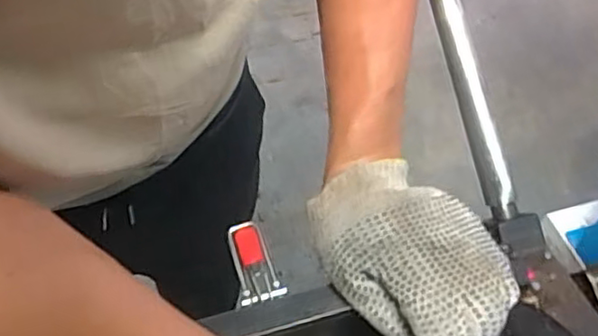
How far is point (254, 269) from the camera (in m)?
0.443
